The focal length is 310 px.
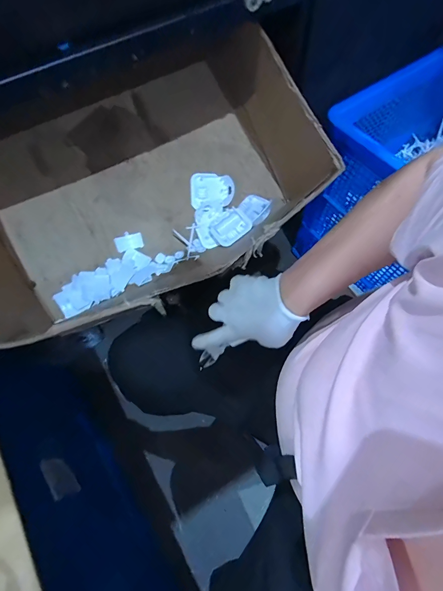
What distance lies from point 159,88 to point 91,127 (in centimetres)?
18.6

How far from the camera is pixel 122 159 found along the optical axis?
0.737m

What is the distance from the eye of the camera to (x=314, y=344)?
0.414 m

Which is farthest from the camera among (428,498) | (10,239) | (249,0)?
(10,239)

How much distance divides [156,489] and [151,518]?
0.203 feet

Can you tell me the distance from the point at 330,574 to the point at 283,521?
0.198m

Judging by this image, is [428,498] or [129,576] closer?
[428,498]

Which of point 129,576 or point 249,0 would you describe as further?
point 129,576

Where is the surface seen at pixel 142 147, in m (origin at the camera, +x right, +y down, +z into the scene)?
(-0.187, -0.348, 0.737)

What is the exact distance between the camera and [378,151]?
0.570m

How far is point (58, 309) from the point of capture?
712 millimetres

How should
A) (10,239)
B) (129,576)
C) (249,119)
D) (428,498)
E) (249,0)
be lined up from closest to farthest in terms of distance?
(428,498)
(249,0)
(129,576)
(10,239)
(249,119)

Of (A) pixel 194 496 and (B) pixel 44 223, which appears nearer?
(B) pixel 44 223

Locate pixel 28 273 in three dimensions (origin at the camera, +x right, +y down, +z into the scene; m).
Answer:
(-0.428, -0.049, 0.693)

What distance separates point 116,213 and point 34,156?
198 millimetres

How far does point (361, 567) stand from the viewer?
0.208 metres

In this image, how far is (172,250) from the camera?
0.783 metres

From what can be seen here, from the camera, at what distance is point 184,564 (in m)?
0.718

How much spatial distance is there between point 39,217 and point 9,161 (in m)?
0.121

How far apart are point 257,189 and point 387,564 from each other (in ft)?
2.474

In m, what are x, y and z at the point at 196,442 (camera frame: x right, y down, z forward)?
(-0.069, 0.402, 0.856)

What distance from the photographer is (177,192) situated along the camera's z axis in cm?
77.3

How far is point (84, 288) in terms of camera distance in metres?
0.715
